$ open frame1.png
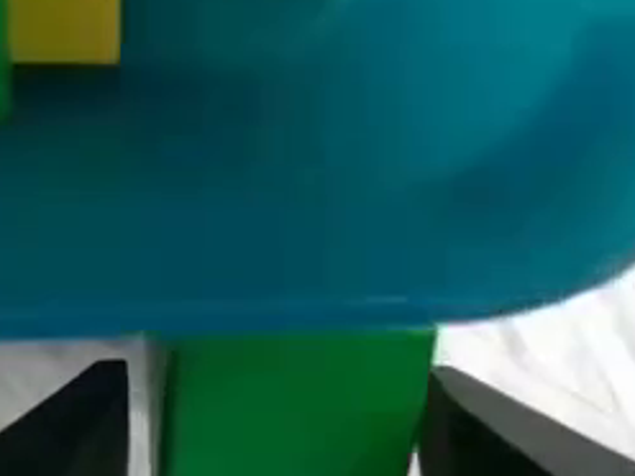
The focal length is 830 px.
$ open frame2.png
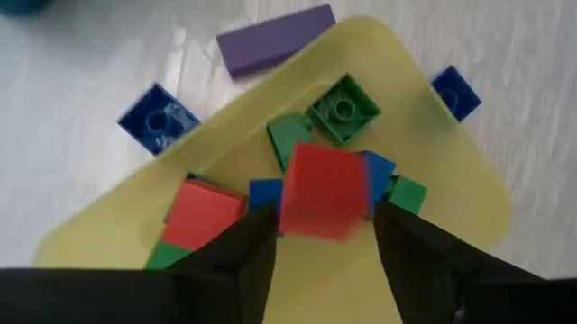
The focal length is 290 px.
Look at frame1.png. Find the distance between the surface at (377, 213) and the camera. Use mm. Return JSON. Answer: {"result_mm": 65}
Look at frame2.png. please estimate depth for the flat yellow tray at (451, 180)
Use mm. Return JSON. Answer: {"result_mm": 210}
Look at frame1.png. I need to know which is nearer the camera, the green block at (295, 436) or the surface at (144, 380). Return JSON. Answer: {"result": "green block at (295, 436)"}
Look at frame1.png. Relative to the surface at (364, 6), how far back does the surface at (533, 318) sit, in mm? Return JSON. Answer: {"result_mm": 30}
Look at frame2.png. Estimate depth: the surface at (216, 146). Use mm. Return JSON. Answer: {"result_mm": 187}
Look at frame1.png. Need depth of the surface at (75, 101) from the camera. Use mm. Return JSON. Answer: {"result_mm": 90}
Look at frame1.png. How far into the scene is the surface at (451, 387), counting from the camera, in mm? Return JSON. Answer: {"result_mm": 103}
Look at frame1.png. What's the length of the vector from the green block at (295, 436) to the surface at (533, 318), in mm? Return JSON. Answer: {"result_mm": 54}
